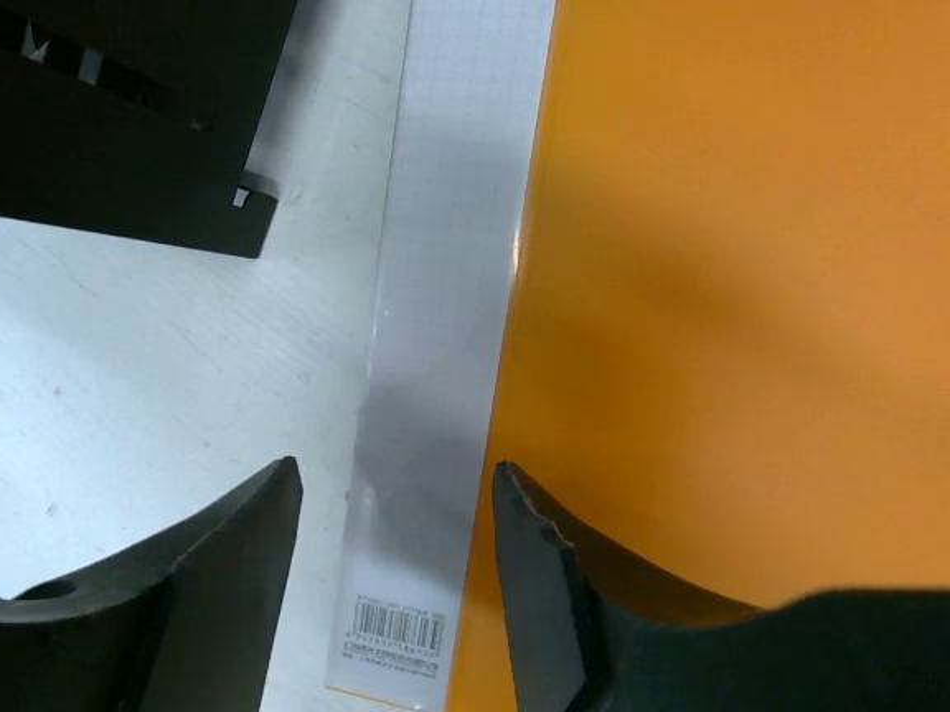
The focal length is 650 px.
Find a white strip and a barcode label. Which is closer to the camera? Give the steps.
White strip: at (475, 61), depth ≈ 15.3 cm
Barcode label: at (409, 627), depth ≈ 18.9 cm
Compare the depths: 15.3 < 18.9
Closer to the camera: white strip
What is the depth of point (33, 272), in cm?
23.1
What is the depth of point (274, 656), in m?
0.209
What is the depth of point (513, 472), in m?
0.135
